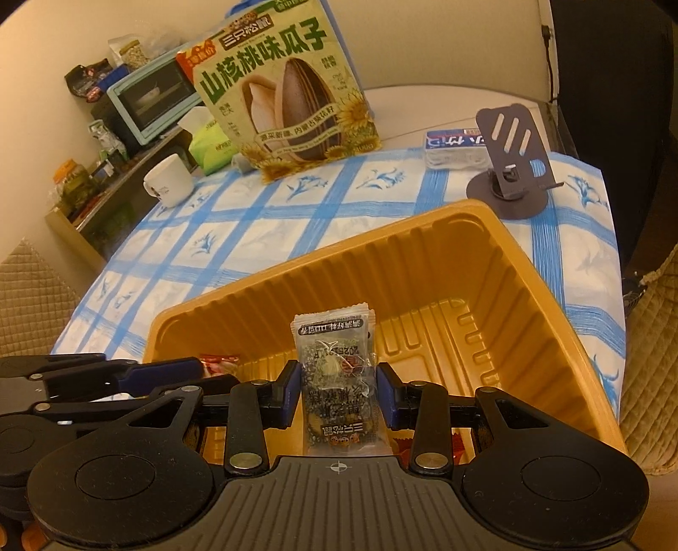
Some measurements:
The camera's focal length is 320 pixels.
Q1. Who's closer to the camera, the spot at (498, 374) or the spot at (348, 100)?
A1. the spot at (498, 374)

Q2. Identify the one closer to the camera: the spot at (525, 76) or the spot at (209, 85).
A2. the spot at (209, 85)

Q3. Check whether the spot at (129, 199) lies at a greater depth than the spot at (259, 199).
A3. yes

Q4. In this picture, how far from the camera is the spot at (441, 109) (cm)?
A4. approx. 45 centimeters

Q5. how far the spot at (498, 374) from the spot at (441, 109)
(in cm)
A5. approx. 46 centimeters

